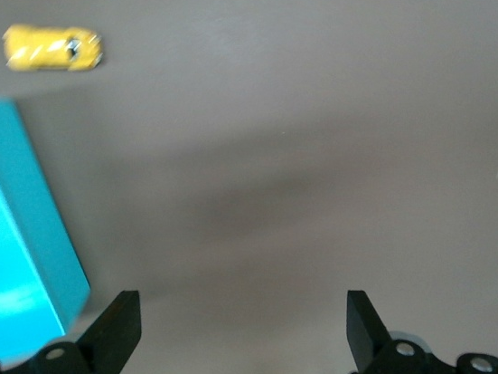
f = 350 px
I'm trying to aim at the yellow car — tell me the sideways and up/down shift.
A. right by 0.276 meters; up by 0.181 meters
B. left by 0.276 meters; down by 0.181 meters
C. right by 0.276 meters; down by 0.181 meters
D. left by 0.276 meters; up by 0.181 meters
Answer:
D
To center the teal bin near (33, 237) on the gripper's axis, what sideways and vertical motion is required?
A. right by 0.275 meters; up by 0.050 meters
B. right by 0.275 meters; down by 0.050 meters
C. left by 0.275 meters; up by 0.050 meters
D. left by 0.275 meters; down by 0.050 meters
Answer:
D
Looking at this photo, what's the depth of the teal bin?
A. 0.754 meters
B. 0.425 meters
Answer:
B
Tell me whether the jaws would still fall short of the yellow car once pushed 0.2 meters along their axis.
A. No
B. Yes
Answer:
B
